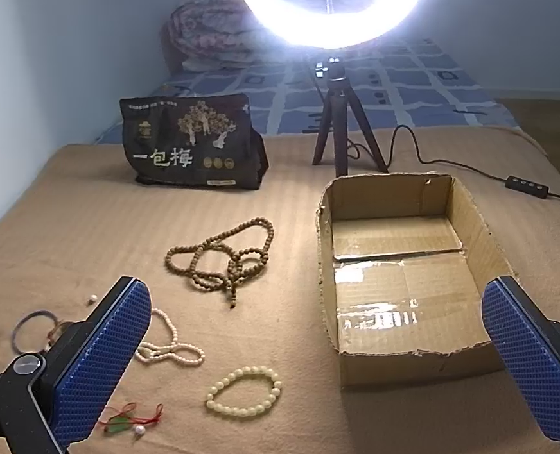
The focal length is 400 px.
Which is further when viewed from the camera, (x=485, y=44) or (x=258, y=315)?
(x=485, y=44)

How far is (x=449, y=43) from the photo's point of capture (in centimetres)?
155.2

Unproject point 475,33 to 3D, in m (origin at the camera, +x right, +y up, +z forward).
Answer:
(0.899, 0.875, 1.495)

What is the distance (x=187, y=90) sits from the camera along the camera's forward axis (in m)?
1.127

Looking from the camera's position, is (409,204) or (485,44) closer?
(409,204)

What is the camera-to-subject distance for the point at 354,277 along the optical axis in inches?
16.81

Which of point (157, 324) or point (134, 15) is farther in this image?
point (134, 15)

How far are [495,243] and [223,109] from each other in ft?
1.341

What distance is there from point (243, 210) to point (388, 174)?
213 millimetres

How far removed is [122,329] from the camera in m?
0.098

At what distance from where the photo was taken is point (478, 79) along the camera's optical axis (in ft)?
5.353

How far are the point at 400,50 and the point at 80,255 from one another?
1.311 meters

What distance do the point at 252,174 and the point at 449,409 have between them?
430 millimetres

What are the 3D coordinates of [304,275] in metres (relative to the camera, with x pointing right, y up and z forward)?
(0.028, -0.056, 0.449)

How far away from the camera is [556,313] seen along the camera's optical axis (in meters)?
0.338

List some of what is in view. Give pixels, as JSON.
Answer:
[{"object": "cream bead bracelet", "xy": [245, 393]}]

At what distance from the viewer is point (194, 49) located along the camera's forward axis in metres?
1.219

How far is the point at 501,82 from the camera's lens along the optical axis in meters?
1.618
